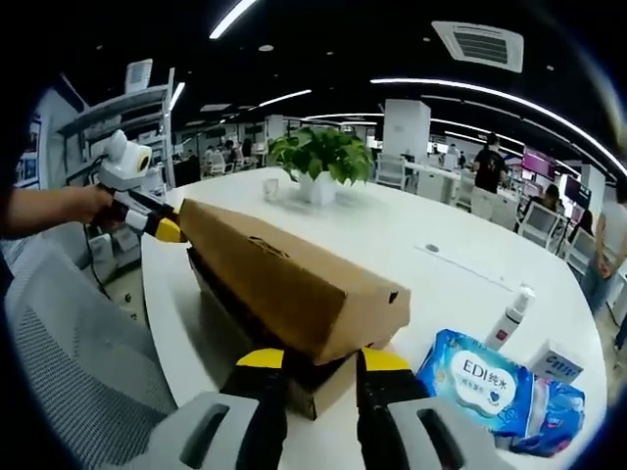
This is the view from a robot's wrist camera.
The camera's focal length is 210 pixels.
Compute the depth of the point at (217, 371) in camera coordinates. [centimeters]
Close to 19.9 centimeters.

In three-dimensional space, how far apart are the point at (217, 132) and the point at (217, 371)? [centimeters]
~682.7 centimeters

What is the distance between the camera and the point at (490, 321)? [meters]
The depth is 0.265 meters.

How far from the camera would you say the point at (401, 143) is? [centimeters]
Approximately 469.8 centimeters.

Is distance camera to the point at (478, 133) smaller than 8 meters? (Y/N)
Y.

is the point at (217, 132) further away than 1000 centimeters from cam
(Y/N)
N.

